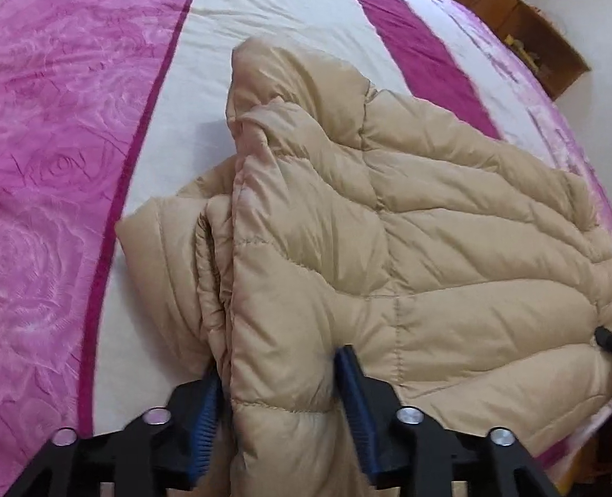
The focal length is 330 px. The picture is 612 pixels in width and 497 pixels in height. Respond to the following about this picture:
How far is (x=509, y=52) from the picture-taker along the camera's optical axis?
36.41 inches

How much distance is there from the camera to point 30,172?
0.513ft

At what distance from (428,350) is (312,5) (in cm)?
51.0

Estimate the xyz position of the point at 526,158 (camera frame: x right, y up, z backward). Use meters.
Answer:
(0.204, 0.087, -0.237)

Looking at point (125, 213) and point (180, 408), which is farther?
point (125, 213)

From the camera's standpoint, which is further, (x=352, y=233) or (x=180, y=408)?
(x=352, y=233)

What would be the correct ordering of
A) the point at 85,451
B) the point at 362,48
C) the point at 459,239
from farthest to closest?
1. the point at 362,48
2. the point at 459,239
3. the point at 85,451

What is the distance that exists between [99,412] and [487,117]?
58.1cm

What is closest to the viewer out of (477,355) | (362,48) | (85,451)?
(85,451)

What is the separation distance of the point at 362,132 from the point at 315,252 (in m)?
0.10

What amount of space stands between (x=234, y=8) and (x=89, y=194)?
0.33 metres

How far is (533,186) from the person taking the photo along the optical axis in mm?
221

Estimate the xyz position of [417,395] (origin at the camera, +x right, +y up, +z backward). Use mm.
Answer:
(47, -59, -117)

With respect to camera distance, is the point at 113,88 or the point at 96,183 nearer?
the point at 96,183

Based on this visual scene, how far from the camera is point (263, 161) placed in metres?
0.12

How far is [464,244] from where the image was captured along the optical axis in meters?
0.16

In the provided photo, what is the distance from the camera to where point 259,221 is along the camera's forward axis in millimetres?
106

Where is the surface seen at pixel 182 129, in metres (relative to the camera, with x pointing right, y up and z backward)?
(-0.090, 0.091, -0.216)

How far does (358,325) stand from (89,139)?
216mm

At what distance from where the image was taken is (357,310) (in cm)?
12.2

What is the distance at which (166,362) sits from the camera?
0.471 feet

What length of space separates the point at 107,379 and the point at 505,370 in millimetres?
201

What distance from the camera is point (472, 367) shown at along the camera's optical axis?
0.13 meters
